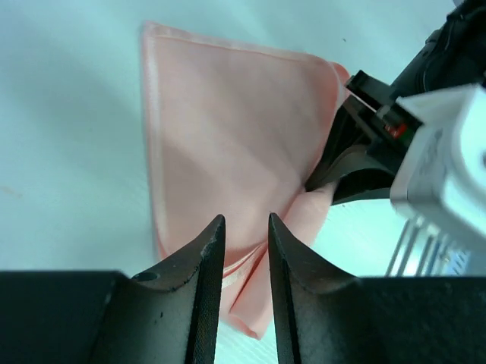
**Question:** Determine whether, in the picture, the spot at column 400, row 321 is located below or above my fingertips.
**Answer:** below

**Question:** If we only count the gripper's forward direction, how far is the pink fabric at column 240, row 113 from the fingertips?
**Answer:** 12 cm

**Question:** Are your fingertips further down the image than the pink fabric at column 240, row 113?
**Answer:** yes

